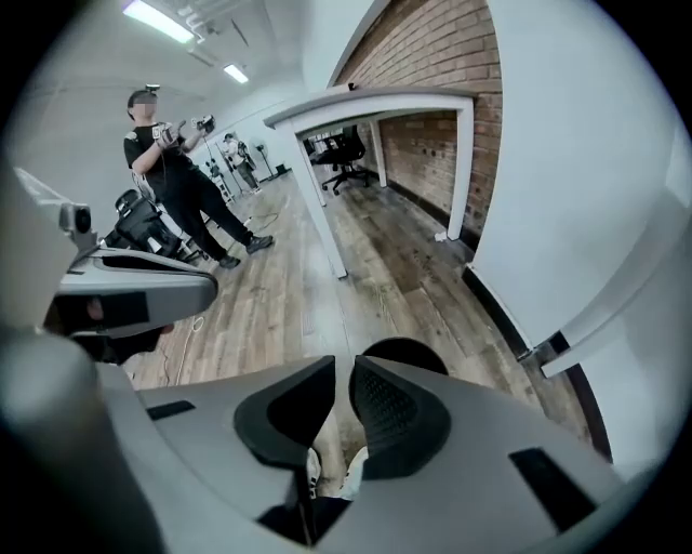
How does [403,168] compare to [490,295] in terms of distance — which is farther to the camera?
[403,168]

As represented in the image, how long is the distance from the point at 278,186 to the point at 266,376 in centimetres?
399.1

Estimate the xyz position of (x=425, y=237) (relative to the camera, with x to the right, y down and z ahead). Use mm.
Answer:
(508, -234, 942)

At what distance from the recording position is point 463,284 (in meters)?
0.666

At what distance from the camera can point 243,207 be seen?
2.922m

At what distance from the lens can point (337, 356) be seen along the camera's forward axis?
0.615 meters

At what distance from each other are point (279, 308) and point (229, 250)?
129.8cm

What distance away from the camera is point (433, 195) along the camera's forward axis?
0.975 meters

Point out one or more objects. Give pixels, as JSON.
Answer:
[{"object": "person", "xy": [173, 162]}, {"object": "bin", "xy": [403, 353]}]

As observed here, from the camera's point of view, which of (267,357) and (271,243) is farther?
(271,243)

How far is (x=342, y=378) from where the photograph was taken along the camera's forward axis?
55.2 cm

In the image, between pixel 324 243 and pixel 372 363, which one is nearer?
pixel 372 363

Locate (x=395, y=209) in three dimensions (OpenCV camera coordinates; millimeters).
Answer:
(424, -543, 1262)

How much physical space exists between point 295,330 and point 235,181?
15.927ft

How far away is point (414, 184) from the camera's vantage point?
1136 mm

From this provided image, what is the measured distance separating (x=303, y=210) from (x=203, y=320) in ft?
4.751

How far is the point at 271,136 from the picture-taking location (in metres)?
3.659

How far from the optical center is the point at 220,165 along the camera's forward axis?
3.191 meters
